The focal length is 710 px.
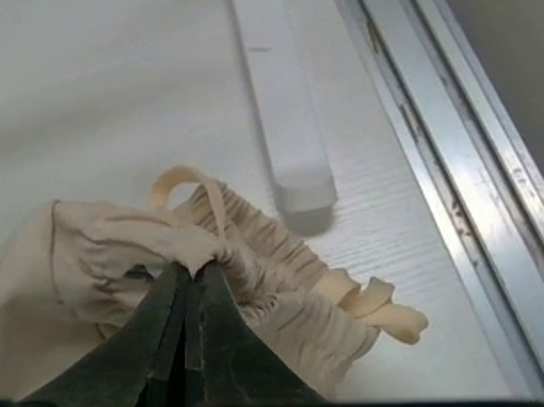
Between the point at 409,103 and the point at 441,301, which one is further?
the point at 409,103

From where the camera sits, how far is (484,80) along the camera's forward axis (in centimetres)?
42.0

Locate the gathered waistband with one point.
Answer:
[235,255]

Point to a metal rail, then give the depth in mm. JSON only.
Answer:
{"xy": [448, 183], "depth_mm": 401}

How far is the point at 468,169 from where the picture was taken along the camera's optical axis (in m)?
0.398

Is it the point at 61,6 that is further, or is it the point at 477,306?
the point at 61,6

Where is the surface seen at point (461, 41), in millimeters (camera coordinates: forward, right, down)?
(432, 114, -98)

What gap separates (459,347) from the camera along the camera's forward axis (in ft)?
1.132

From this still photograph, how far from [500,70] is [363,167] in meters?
0.109

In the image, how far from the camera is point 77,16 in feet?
1.395

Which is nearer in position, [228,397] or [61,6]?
[228,397]

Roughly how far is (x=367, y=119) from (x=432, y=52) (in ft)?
0.256

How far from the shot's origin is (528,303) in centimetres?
36.9

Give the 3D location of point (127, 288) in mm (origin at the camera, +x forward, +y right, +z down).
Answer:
(166, -35, 20)

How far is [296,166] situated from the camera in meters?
0.359

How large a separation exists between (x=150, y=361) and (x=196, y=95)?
0.323 metres

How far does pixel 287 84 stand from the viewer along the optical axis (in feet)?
1.246

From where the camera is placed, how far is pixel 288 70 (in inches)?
15.06

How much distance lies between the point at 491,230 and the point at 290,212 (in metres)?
0.108
